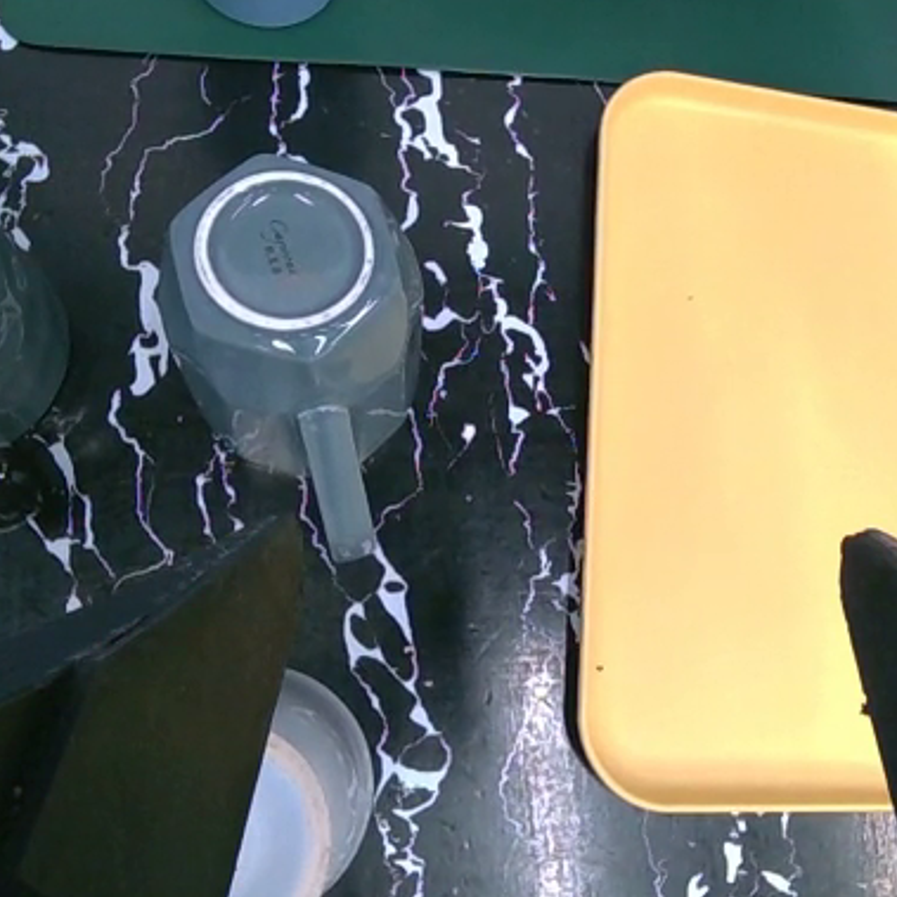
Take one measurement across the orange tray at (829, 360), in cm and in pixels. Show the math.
Physical size ≈ 30.9 cm
Edges: (826, 808), (848, 105)
Size in pixels = √((848 - 826)² + (808 - 105)²) = 703 px
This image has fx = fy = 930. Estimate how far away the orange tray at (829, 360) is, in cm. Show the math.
Depth = focal length × physical size / size in pixels = 930 × 30.9 / 703 = 40.9 cm
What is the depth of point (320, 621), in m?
0.335
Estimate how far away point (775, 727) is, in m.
0.363
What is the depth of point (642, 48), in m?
0.420
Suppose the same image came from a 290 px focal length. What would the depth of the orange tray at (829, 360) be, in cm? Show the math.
Depth = focal length × physical size / size in pixels = 290 × 30.9 / 703 = 12.7 cm
